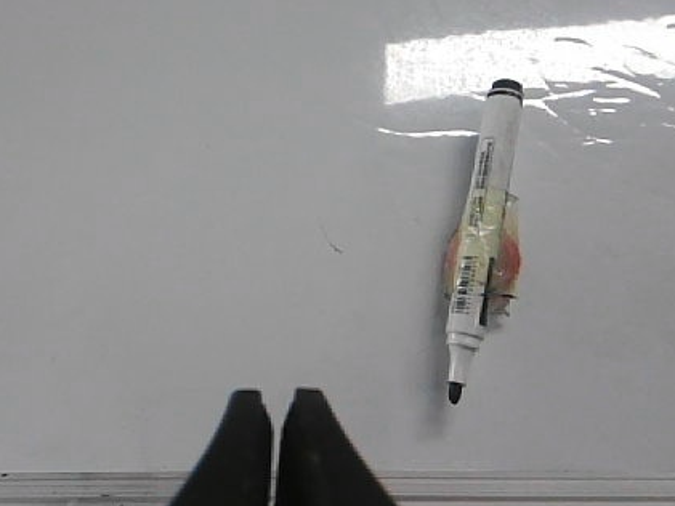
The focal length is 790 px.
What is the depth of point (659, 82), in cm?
36.6
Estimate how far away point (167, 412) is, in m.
0.327
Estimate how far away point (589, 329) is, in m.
0.330
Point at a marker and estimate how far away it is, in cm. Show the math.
Position in the image: (480, 226)
Endpoints: (454, 403), (504, 78)
Span in pixels = sqrt((504 - 454)^2 + (403 - 78)^2) = 329 px
Actual span ≈ 13.8 cm
Depth = focal length * actual span / span in pixels = 790 * 13.8 / 329 = 33.1 cm
